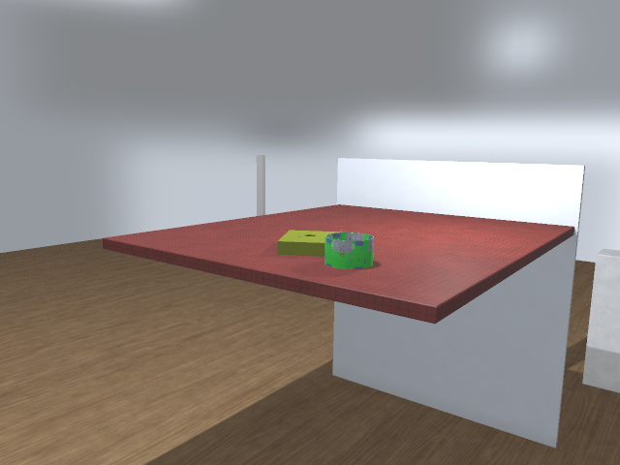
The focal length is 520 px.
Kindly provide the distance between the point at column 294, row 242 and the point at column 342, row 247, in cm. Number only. 16
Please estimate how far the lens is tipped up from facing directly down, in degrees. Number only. 81
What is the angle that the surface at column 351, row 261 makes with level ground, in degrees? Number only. 89
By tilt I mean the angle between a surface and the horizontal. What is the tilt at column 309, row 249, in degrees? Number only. 90
